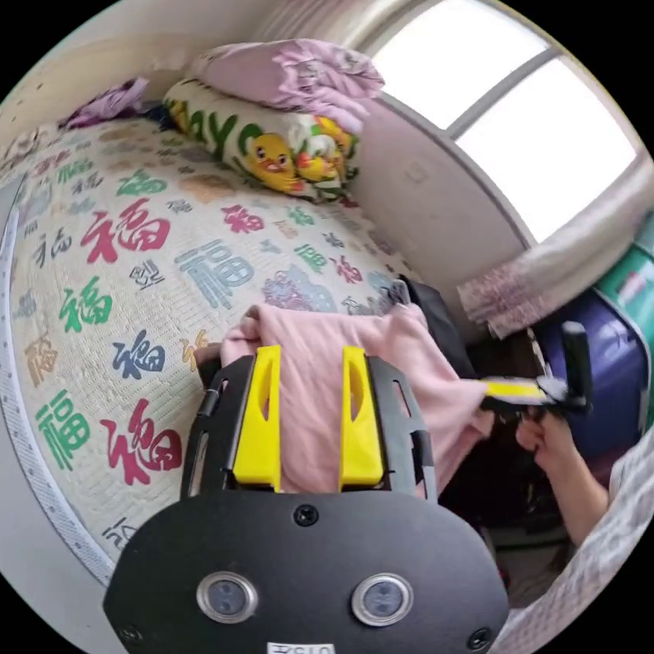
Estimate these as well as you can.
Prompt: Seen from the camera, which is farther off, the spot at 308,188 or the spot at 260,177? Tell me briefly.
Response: The more distant is the spot at 308,188.

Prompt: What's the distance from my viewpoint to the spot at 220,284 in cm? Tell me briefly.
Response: Approximately 41.9 cm.

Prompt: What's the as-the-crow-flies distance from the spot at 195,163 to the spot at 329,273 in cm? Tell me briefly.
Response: approx 67.7 cm

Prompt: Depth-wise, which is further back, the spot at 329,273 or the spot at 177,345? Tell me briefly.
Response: The spot at 329,273, it's more distant.

